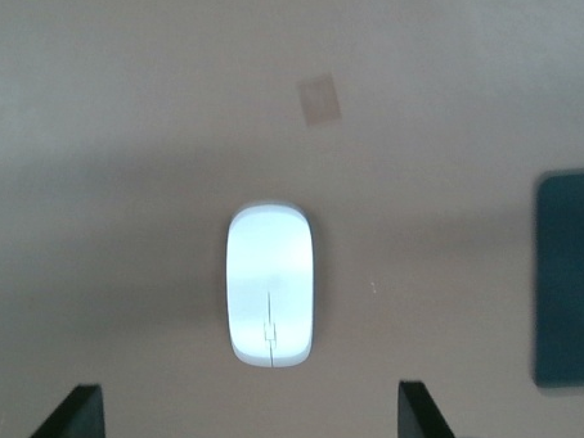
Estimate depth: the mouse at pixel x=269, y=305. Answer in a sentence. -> From the lens, the mouse at pixel x=269, y=305 is about 34.2cm away.
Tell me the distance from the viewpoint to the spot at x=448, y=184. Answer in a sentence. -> The distance from the camera to the spot at x=448, y=184 comes out to 34.2cm.
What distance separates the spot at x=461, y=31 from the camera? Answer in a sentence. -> From where the picture was taken, the spot at x=461, y=31 is about 31.7cm away.
